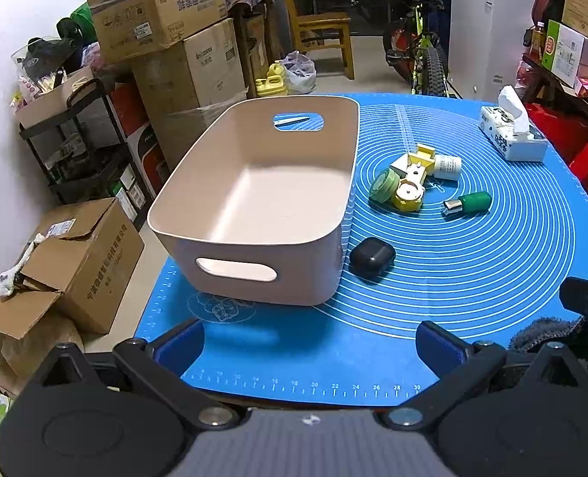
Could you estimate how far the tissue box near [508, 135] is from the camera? 459 millimetres
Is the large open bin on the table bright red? No, the large open bin is beige inside with a grey-brown outside.
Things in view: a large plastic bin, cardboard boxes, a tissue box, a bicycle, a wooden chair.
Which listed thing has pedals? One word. Bicycle
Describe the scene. A blue mat with white curved lines covers a table, with a large open bin and several small objects on it. Black gripper fingers reach in from the bottom of the view. Cardboard boxes, a wooden chair and a bicycle are around the table.
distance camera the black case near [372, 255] 351 millimetres
